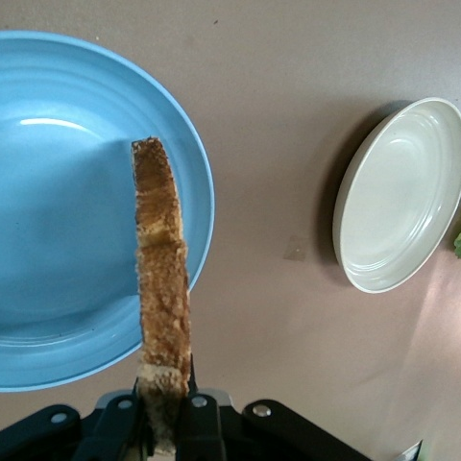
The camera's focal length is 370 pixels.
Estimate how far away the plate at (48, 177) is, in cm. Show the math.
Actual span ≈ 19.9 cm
Endpoints: (48, 34), (48, 386)
Span in the image = 386 - 34 = 352 px
Depth = focal length × actual span / span in the image = 370 × 19.9 / 352 = 20.9 cm
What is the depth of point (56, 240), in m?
0.226
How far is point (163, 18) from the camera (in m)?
0.221
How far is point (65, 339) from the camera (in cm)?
24.6
